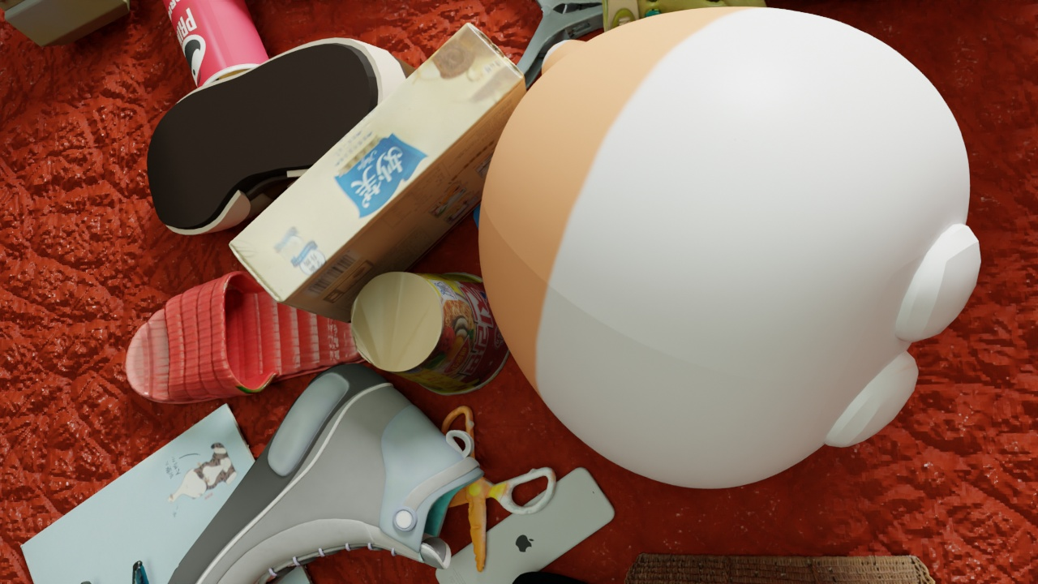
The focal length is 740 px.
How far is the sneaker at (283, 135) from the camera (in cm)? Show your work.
Opposite edges: (167, 227), (369, 43)
Real size parallel to the image plane ≈ 22.7 cm
Apparent size = √((369 - 167)² + (227 - 43)²) = 273 px
Distance from the camera = focal length × real size / apparent size = 740 × 22.7 / 273 = 61.5 cm
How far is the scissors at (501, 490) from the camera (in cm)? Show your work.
Opposite edges: (446, 415), (541, 509)
Real size parallel to the image plane ≈ 10.2 cm
Apparent size = √((541 - 446)² + (509 - 415)²) = 134 px
Distance from the camera = focal length × real size / apparent size = 740 × 10.2 / 134 = 56.3 cm
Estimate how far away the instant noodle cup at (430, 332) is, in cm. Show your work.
Opposite edges: (351, 332), (501, 333)
Real size parallel to the image plane ≈ 11.0 cm
Apparent size = √((501 - 351)² + (333 - 332)²) = 150 px
Distance from the camera = focal length × real size / apparent size = 740 × 11.0 / 150 = 54.3 cm
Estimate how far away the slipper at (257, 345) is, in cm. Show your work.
Opposite edges: (135, 389), (348, 324)
Real size parallel to the image plane ≈ 18.6 cm
Apparent size = √((348 - 135)² + (389 - 324)²) = 223 px
Distance from the camera = focal length × real size / apparent size = 740 × 18.6 / 223 = 61.7 cm
